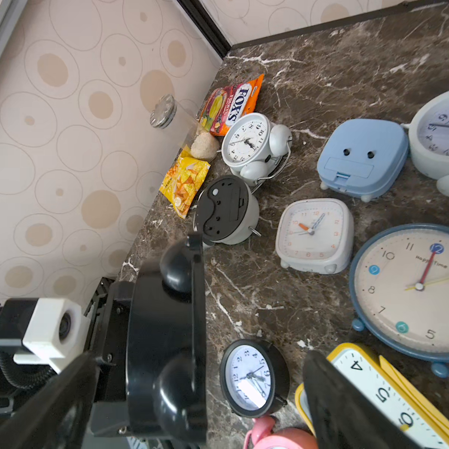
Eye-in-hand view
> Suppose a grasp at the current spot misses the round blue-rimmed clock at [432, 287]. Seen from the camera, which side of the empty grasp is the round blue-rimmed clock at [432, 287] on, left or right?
right
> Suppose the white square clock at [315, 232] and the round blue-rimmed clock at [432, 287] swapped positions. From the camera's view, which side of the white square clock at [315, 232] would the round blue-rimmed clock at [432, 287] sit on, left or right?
left
